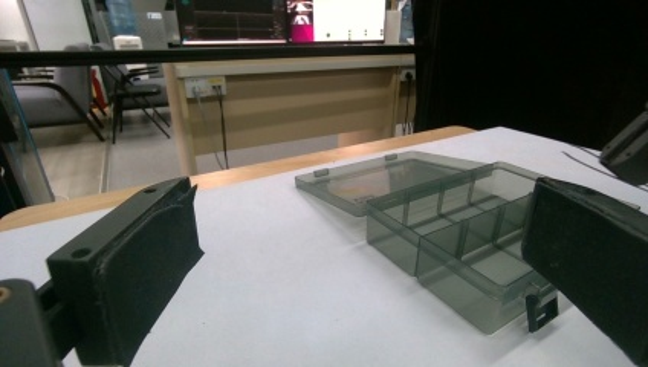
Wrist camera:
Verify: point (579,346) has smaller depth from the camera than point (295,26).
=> Yes.
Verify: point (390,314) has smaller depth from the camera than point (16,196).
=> Yes.
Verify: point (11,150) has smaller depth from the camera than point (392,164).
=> No.
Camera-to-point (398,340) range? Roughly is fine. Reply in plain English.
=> Maybe 209 mm.
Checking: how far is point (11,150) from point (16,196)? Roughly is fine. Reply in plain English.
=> The distance is about 167 mm.
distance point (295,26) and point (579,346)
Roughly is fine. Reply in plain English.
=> Around 1746 mm.
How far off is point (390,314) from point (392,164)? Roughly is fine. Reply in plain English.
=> 276 mm or so.
